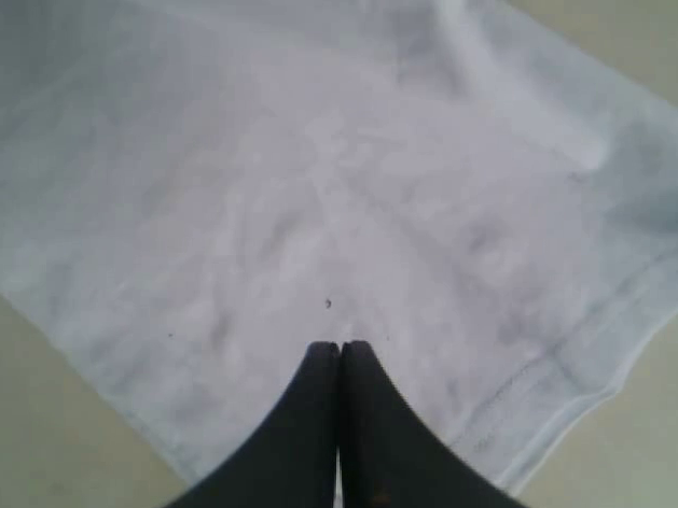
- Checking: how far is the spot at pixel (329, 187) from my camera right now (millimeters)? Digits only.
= 211
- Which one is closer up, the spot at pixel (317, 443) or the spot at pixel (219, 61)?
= spot at pixel (317, 443)
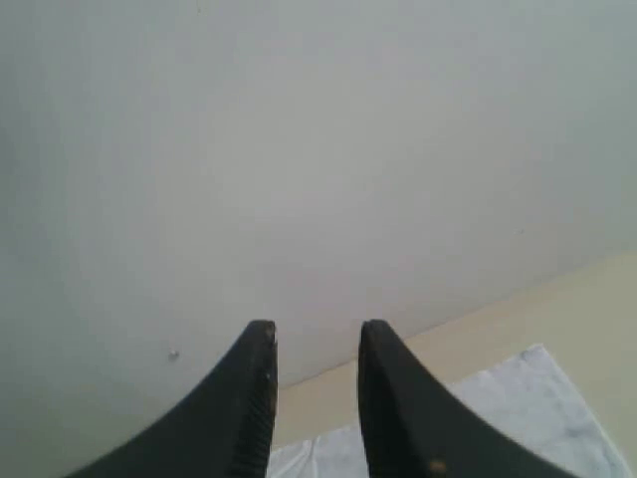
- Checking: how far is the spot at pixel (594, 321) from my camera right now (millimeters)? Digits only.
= 531
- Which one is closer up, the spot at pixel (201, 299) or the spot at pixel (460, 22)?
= spot at pixel (460, 22)
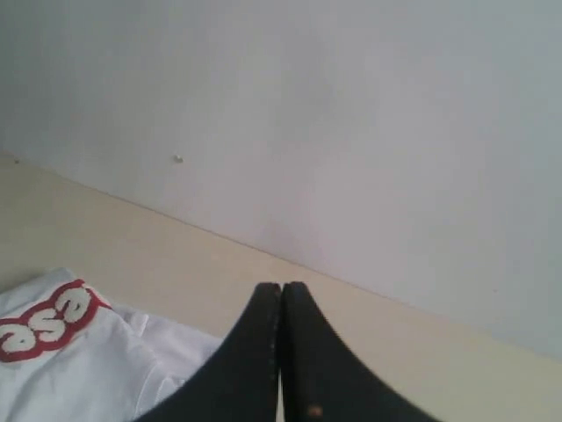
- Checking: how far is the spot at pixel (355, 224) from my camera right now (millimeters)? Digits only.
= 674
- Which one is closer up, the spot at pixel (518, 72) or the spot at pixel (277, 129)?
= spot at pixel (518, 72)
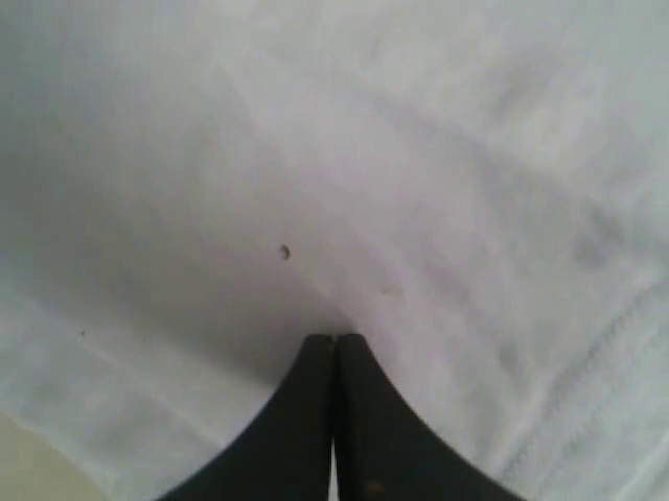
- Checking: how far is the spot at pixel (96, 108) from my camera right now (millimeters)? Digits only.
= 130
